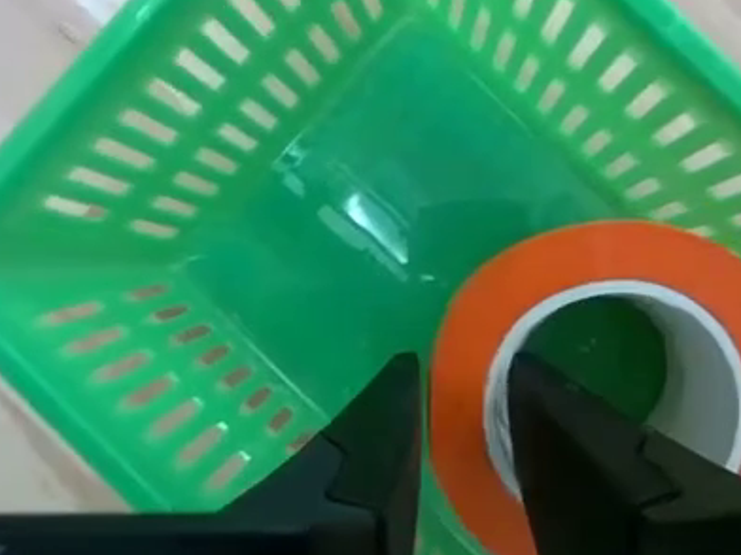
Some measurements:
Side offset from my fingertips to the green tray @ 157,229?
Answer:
7.4 cm left
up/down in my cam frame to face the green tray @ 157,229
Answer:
up
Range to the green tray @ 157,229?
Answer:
around 14.8 cm
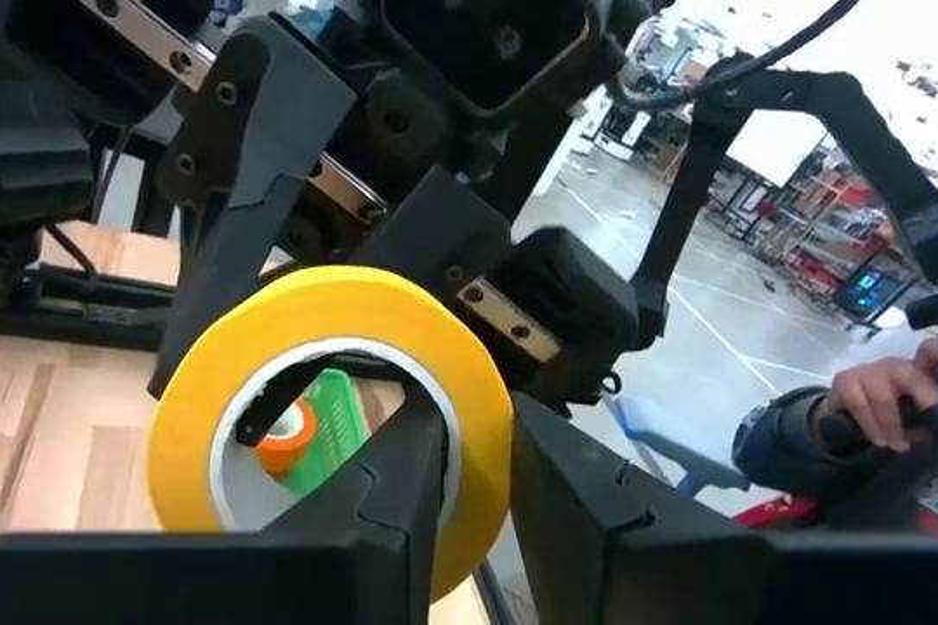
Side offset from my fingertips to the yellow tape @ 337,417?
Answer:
7.5 cm left
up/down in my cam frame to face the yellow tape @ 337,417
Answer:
down
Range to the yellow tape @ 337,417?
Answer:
around 44.0 cm
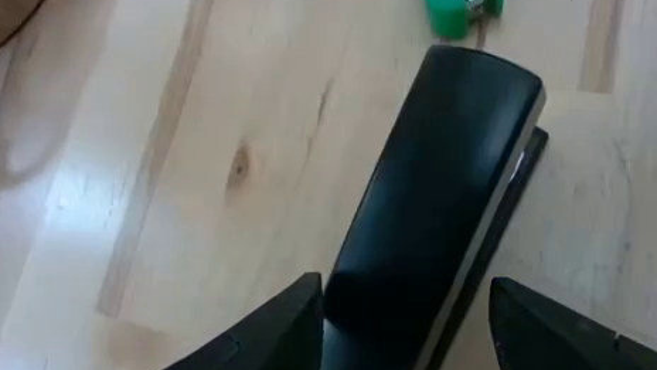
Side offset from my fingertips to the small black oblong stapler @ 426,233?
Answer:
0.5 cm right
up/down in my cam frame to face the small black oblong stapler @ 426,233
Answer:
up
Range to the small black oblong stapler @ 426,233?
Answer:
around 11.1 cm
